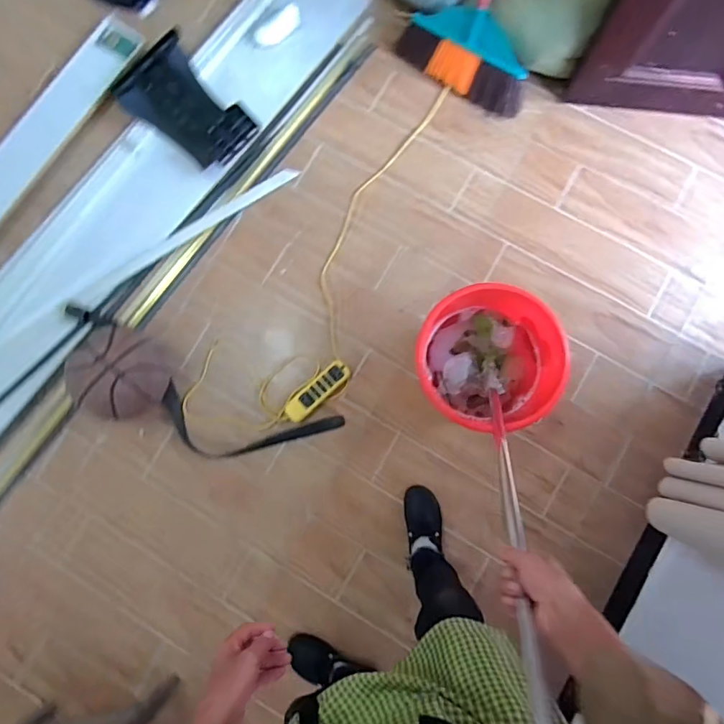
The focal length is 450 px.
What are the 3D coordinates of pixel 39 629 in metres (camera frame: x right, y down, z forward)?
(-0.808, 0.671, 1.140)

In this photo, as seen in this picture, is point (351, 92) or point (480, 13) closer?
point (480, 13)

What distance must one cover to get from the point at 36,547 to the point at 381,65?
1.63 metres

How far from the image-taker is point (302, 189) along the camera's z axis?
4.291 ft

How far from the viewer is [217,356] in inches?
48.84

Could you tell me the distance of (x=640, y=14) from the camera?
40.54 inches

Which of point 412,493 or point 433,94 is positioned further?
point 433,94

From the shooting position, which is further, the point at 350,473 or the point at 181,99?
the point at 181,99

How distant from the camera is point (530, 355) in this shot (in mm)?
1049

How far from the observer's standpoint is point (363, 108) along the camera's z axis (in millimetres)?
1351

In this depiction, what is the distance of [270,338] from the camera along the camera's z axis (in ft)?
4.09

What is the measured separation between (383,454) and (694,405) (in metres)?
0.82

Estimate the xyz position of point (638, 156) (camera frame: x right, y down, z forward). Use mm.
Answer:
(764, -567, 1257)

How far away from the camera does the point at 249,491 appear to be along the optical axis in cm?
119.9

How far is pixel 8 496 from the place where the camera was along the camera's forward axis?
1186 mm

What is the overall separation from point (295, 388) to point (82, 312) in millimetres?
627

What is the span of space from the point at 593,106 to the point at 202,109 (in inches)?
44.17

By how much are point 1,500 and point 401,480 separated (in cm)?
105.0

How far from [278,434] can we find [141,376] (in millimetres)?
366

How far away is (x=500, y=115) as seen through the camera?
1.27 metres

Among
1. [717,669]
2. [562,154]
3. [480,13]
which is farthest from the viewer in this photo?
[562,154]

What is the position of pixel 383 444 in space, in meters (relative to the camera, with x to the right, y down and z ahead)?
(0.058, 0.217, 1.200)

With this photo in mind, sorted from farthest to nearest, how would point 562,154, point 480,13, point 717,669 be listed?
point 562,154 → point 480,13 → point 717,669
